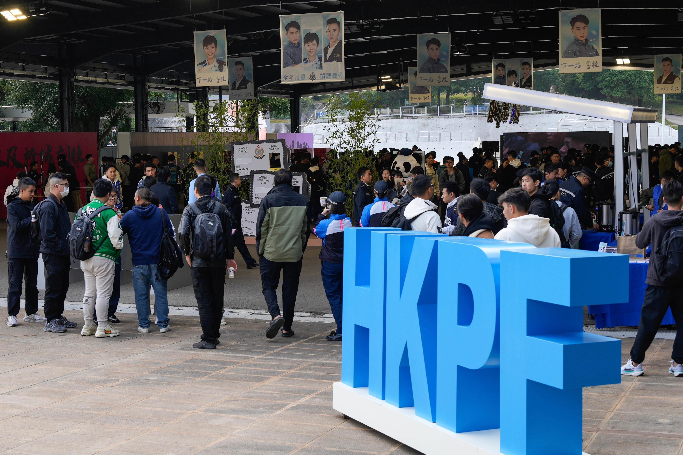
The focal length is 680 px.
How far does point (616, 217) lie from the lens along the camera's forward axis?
7.37m

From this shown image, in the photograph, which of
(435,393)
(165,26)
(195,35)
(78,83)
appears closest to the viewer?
(435,393)

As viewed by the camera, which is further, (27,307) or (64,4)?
(64,4)

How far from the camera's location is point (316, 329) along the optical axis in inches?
270

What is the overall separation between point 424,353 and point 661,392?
2227mm

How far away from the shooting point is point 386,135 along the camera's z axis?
44875 mm

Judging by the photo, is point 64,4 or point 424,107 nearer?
point 64,4

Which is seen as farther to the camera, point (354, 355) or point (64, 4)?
point (64, 4)

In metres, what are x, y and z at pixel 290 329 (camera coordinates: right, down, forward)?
(-0.50, 0.99, 6.55)

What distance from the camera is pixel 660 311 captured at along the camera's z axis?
16.2 ft

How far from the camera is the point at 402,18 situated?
17969 millimetres

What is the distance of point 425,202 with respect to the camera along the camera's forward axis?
5.57 m

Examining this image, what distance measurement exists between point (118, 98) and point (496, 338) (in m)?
31.7

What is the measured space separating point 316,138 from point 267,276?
133ft

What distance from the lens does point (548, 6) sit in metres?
15.1

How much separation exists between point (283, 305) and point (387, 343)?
2855mm

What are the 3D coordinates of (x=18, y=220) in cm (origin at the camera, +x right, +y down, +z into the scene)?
(-333, -8, 699)

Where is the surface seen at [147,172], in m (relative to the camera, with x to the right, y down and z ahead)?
(-2.65, -0.76, 9.23)

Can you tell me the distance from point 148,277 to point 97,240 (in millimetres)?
641

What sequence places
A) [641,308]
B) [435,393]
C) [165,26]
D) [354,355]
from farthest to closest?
1. [165,26]
2. [641,308]
3. [354,355]
4. [435,393]

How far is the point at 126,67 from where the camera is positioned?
23312 millimetres

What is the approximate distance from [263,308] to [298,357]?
214 centimetres

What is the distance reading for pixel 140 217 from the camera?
261 inches
